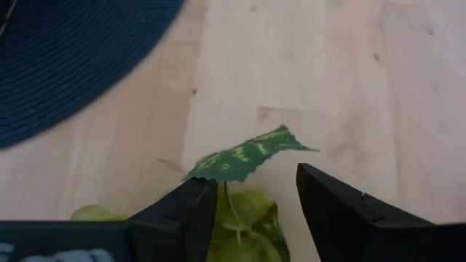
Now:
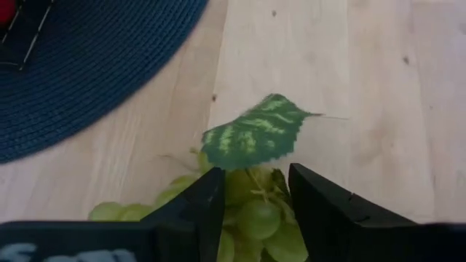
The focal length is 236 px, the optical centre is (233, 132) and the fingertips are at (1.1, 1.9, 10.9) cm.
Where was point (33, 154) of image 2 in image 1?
[4, 149]
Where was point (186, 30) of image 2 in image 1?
[166, 23]
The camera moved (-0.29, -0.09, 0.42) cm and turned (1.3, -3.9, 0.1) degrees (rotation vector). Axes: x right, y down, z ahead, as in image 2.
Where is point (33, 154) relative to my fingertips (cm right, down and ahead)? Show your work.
In image 1: (4, 149)
Lens distortion: small
Corrected for the turn = (4, 149) rotated by (-1.3, 3.9, -0.1) degrees = (33, 154)
Parallax in x = 33 − 33 = 0 px, too small to triangulate
Depth ≈ 15.8 cm
Right of the camera ≈ -13.7 cm
Down from the camera ≈ 1.5 cm
From the fingertips = (right, down, depth) − fingertips = (-13.7, 1.5, 15.8) − (1.1, 1.9, 10.9) = (-14.8, -0.4, 4.9) cm
Is that point where the fingertips would close? no
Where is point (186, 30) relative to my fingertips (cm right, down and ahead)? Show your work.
In image 1: (166, 23)
Lens distortion: small
Corrected for the turn = (166, 23) rotated by (-1.3, 3.9, -0.1) degrees = (183, 31)
Parallax in x = 183 − 186 = -3 px, too small to triangulate
Depth ≈ 17.9 cm
Right of the camera = (x − centre x) × depth ÷ focal length = (186 − 233) × 17.9 ÷ 236 = -3.6 cm
Down from the camera = (y − centre y) × depth ÷ focal length = (30 − 132) × 17.9 ÷ 236 = -7.7 cm
From the fingertips = (right, down, depth) − fingertips = (-3.6, -7.7, 17.9) − (1.1, 1.9, 10.9) = (-4.7, -9.6, 7.0) cm
Is that point where the fingertips would close? no
